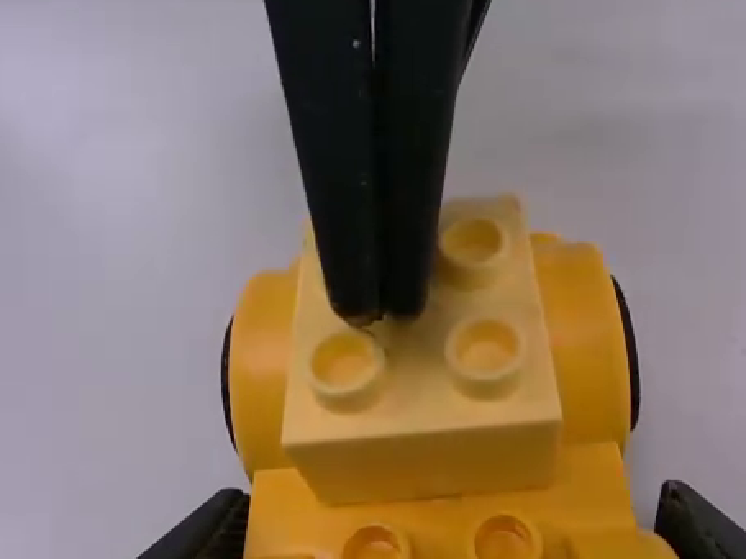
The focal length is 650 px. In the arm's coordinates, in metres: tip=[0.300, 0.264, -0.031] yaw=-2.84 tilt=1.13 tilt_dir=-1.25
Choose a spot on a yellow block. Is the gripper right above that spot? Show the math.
Yellow block: pixel (436, 404)
Spot straight below the gripper: (452, 523)
Error right in the image ≈ 0.000 m
Error up in the image ≈ 0.003 m
Image right, in the arm's axes = (cos(yaw), sin(yaw)) = (cos(-2.84), sin(-2.84)) = (-0.955, -0.297)
Image up, in the arm's axes = (-sin(yaw), cos(yaw)) = (0.297, -0.955)
Move = error right * image right + error up * image up = 0.000 * (-0.955, -0.297) + 0.003 * (0.297, -0.955) = (0.001, -0.003) m
New position = tip + move = (0.300, 0.264) + (0.001, -0.003) = (0.301, 0.261) m
Length of the move = sqrt(0.001^2 + (-0.003)^2) = 0.003 m
Lined up (within 0.02 m)? 0.003 < 0.02, so yes
